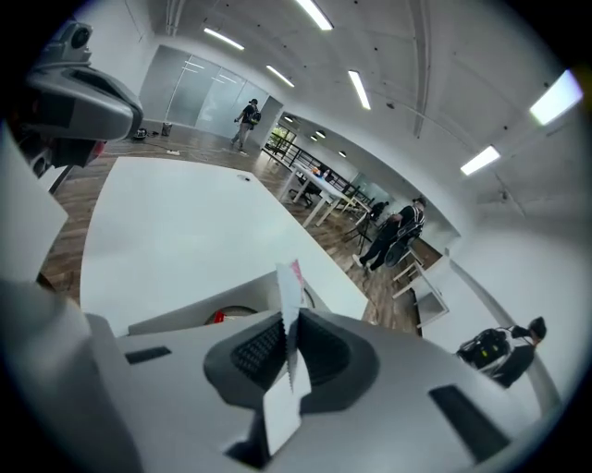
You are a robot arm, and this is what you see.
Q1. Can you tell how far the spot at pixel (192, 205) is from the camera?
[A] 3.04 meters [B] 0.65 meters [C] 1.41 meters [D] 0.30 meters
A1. D

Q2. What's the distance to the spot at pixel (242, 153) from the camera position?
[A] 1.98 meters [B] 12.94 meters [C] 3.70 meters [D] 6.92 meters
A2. C

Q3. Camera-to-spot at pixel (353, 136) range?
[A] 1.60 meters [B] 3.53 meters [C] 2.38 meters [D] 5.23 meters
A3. B

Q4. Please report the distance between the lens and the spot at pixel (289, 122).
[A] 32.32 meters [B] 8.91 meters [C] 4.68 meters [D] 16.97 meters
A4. C

